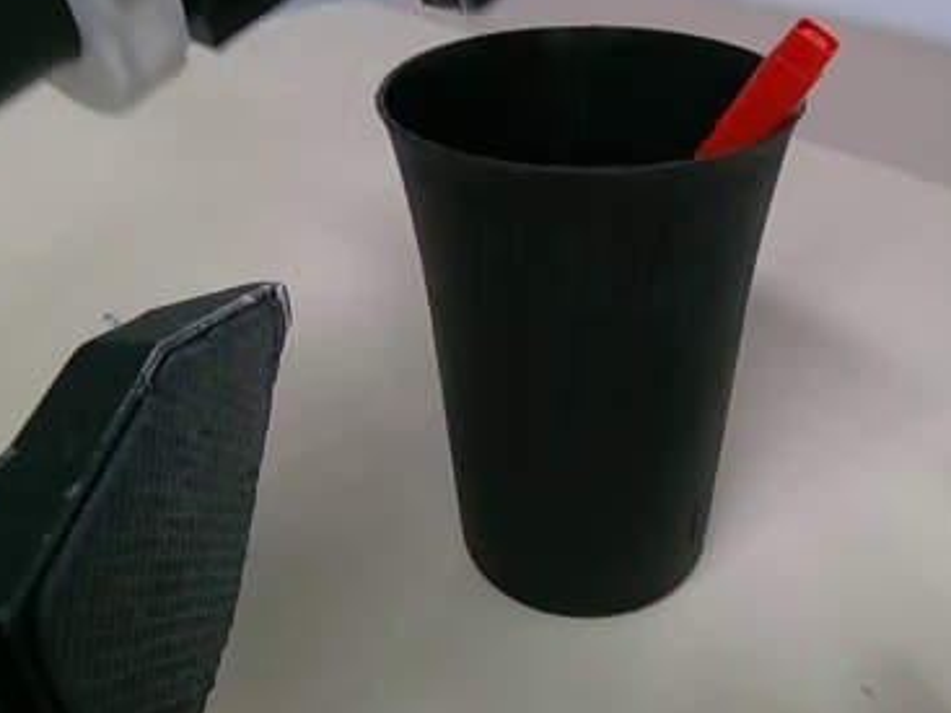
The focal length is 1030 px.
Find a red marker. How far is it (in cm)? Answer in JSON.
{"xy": [773, 89], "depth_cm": 18.1}
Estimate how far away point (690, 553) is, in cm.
23.1
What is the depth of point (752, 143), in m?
0.186
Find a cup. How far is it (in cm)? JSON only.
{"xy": [592, 317], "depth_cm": 18.0}
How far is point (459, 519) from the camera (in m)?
0.257
